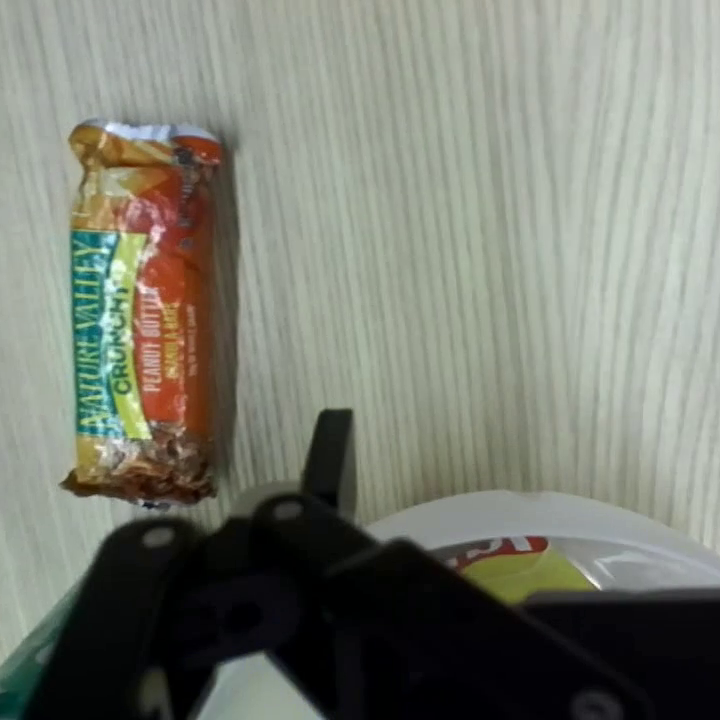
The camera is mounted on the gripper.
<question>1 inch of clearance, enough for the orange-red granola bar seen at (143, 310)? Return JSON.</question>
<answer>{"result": false}</answer>
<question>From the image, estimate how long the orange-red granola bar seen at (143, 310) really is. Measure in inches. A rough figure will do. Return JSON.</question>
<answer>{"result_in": 5}</answer>
